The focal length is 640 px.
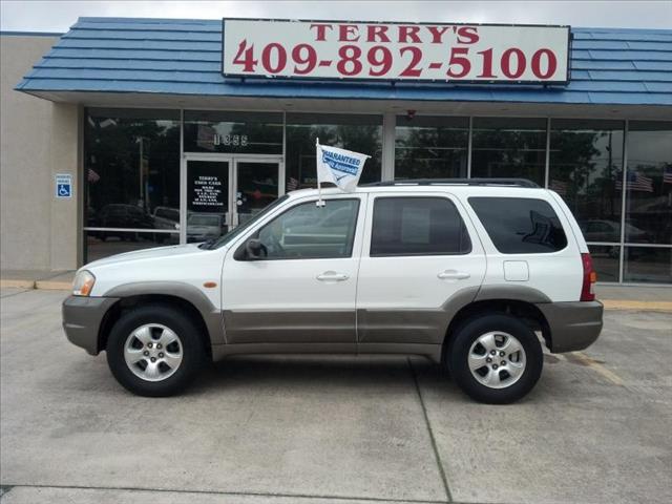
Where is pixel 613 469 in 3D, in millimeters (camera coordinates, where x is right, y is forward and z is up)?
(1825, 4191, -1431)

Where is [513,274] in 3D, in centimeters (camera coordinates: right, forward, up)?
(150, 536, -19)

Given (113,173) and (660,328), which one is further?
(113,173)

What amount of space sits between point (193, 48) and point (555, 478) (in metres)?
10.4

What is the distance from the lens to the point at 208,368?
646 cm

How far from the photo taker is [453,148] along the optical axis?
42.7 feet

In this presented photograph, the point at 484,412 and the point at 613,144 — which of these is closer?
the point at 484,412

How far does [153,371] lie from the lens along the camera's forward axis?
5.44 m

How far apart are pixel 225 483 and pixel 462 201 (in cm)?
305

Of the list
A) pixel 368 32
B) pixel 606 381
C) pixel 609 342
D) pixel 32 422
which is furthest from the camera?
pixel 368 32

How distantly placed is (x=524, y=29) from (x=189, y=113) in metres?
6.64

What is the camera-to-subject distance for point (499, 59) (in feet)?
36.8

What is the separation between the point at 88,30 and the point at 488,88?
773 centimetres

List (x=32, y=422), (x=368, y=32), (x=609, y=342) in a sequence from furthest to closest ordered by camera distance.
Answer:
(x=368, y=32)
(x=609, y=342)
(x=32, y=422)

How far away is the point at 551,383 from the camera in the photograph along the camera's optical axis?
612cm

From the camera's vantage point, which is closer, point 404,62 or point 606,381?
point 606,381

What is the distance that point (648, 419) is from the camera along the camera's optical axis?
518 cm

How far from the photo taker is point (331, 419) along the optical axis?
5035 mm

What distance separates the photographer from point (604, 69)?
11664mm

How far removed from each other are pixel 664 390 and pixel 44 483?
17.5 ft

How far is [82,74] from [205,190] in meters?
3.16

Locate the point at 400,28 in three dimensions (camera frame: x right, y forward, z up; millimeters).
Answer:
(1136, 11227, 3926)

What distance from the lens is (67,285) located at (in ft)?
37.3
